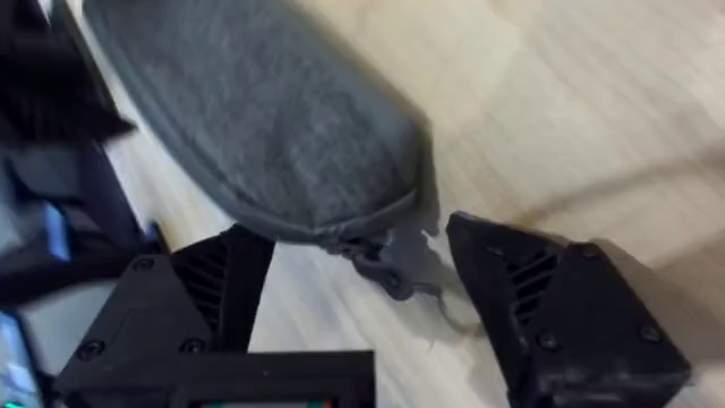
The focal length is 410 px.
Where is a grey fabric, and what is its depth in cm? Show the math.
Position in the image: (292, 141)
Endpoints: (187, 170), (314, 30)
Span in pixels = √((314 - 187)² + (170 - 30)²) = 189 px
True span ≈ 9.4 cm
Distance from the camera = focal length · true span / span in pixels = 410 · 9.4 / 189 = 20.4 cm
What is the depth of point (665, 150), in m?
0.142
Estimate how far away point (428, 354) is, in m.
0.225
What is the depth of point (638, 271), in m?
0.153
